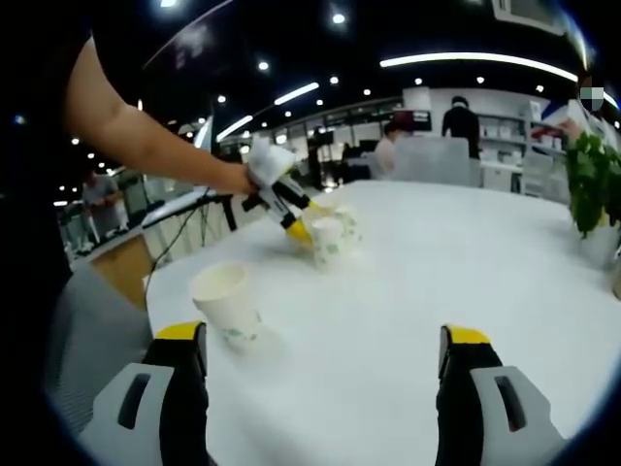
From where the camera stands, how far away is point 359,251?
41.1 cm

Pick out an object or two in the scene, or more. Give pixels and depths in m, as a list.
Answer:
- lone cup [225,303]: 0.175 m

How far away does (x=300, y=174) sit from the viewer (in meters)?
5.210

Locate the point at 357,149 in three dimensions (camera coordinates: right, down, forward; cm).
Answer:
(90.6, -208.5, 456.4)

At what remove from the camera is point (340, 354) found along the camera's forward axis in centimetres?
19.9

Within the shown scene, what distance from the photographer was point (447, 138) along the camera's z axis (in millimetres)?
848

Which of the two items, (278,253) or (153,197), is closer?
(278,253)

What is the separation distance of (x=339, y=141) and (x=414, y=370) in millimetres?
5439

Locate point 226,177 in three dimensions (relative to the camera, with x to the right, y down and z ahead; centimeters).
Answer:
(-16.7, -10.6, 33.3)

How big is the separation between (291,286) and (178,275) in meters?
0.321

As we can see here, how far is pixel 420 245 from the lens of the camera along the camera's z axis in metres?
0.394

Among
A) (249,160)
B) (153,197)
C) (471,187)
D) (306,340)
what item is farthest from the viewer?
(153,197)

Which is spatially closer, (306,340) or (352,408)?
(352,408)

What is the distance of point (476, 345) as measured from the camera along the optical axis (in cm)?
6.6

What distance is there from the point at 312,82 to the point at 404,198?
4.362 m

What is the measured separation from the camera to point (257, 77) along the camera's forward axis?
3006mm

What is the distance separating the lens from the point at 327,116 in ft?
15.643

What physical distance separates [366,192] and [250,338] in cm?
83.4
